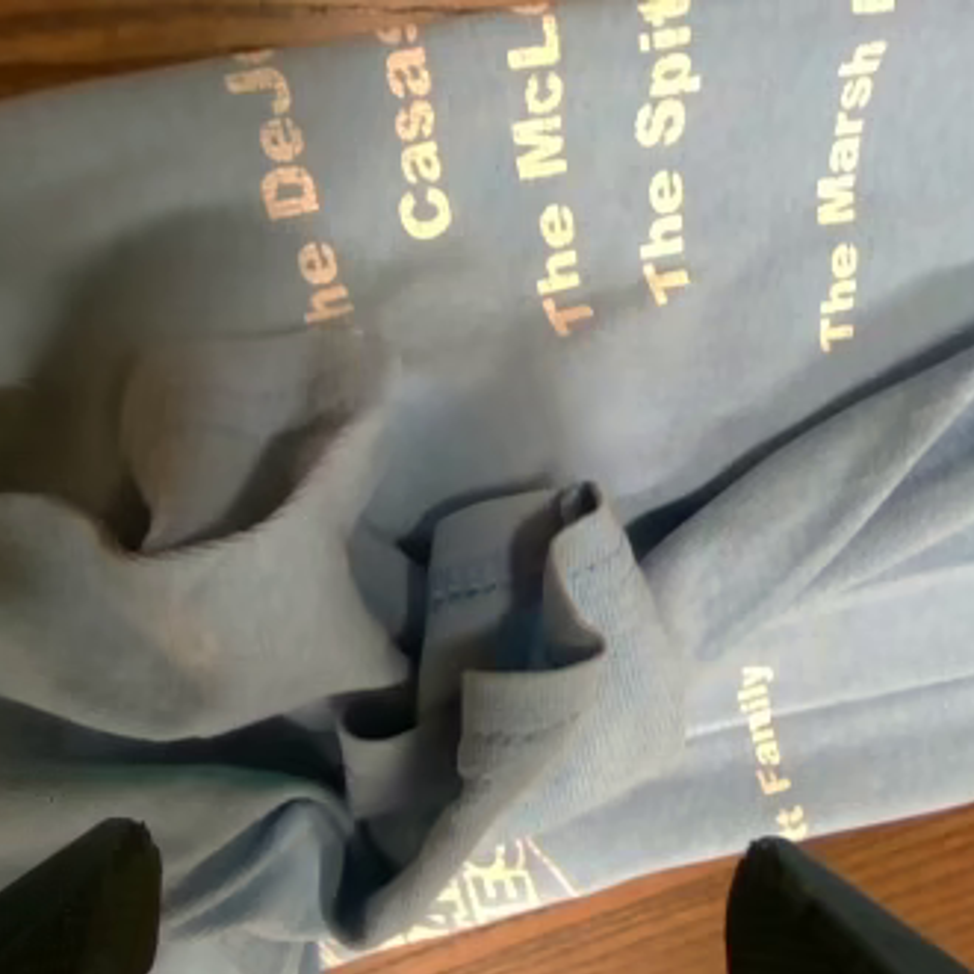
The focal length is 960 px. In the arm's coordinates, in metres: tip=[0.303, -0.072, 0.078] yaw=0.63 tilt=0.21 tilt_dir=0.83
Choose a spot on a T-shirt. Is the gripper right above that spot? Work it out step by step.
T-shirt: pixel (485, 458)
Where the gripper would land: (350, 532)
Gap right in the image ≈ 0.024 m
Gap up in the image ≈ 0.013 m
Image right, in the arm's axes = (cos(yaw), sin(yaw)) = (cos(0.63), sin(0.63)) = (0.808, 0.589)
Image up, in the arm's axes = (-sin(yaw), cos(yaw)) = (-0.589, 0.808)
Move = gap right × image right + gap up × image up = 0.024 × (0.808, 0.589) + 0.013 × (-0.589, 0.808) = (0.012, 0.025) m
New position = tip + move = (0.303, -0.072) + (0.012, 0.025) = (0.315, -0.047) m
Distance to move = √(0.012² + 0.025²) = 0.028 m
Lined up (within 0.02 m)? 0.028 ≥ 0.02, so no
